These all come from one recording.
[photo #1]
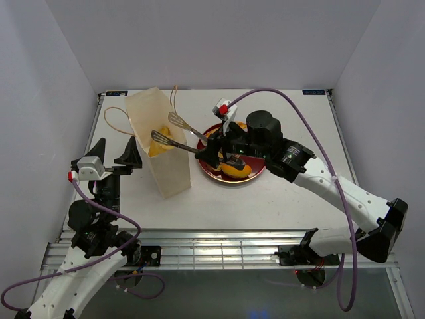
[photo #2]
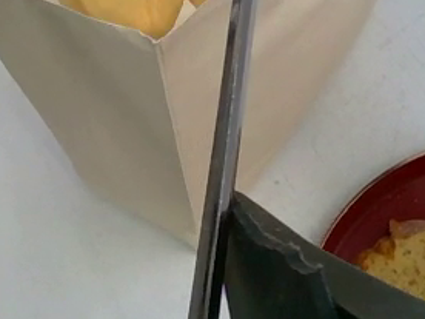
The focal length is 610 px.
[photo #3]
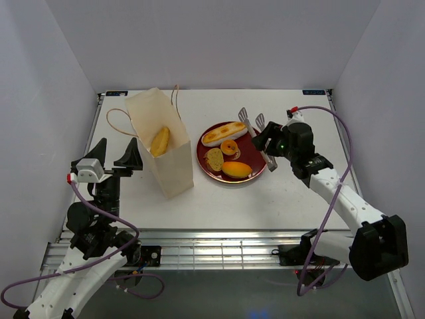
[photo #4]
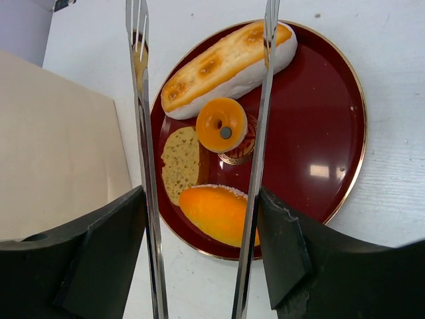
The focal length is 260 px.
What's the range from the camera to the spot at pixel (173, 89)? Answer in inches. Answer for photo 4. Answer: 14.5 in
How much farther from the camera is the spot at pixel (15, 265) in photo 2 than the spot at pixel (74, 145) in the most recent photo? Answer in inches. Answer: 4.0 in
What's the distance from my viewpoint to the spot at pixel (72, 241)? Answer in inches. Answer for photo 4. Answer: 2.9 in
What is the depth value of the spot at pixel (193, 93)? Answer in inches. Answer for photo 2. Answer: 9.2 in
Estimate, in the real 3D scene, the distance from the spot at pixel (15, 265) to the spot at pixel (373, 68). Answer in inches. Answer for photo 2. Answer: 13.0 in
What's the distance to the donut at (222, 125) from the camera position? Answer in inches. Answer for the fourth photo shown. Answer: 12.7 in
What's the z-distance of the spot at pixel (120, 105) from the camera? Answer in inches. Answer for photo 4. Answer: 19.5 in
